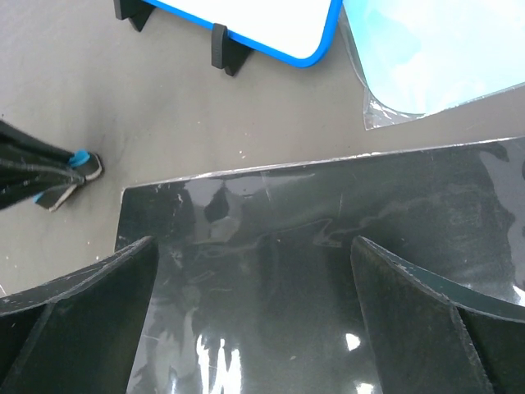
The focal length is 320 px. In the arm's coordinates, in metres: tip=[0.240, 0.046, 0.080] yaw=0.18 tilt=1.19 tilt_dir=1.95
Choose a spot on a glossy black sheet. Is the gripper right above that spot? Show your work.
Glossy black sheet: at (254, 312)
Spot straight below the gripper: (302, 256)
Gap right in the image: about -0.036 m
Gap up in the image: about -0.035 m
Image right, in the arm's axes = (cos(yaw), sin(yaw)) = (cos(0.18), sin(0.18)) = (0.984, 0.179)
Image up, in the arm's axes = (-sin(yaw), cos(yaw)) = (-0.179, 0.984)
Move = gap right * image right + gap up * image up = -0.036 * (0.984, 0.179) + (-0.035) * (-0.179, 0.984) = (-0.029, -0.041) m
Target = tip + move = (0.240, 0.046) + (-0.029, -0.041) = (0.211, 0.005) m
Distance to move = sqrt((-0.029)^2 + (-0.041)^2) = 0.050 m
Lined up (within 0.02 m)? 0.050 >= 0.02, so no
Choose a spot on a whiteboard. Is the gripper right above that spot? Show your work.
Whiteboard: at (292, 30)
Spot straight below the gripper: (302, 256)
Gap right in the image: about 0.011 m, after correcting for the viewing angle (in raw pixels, the point is left of the landing spot)
Gap up in the image: about 0.140 m
Image right, in the arm's axes = (cos(yaw), sin(yaw)) = (cos(0.18), sin(0.18)) = (0.984, 0.179)
Image up, in the arm's axes = (-sin(yaw), cos(yaw)) = (-0.179, 0.984)
Move = gap right * image right + gap up * image up = 0.011 * (0.984, 0.179) + 0.140 * (-0.179, 0.984) = (-0.014, 0.140) m
Target = tip + move = (0.240, 0.046) + (-0.014, 0.140) = (0.226, 0.186) m
Distance to move = sqrt((-0.014)^2 + 0.140^2) = 0.141 m
Lined up (within 0.02 m)? 0.141 >= 0.02, so no
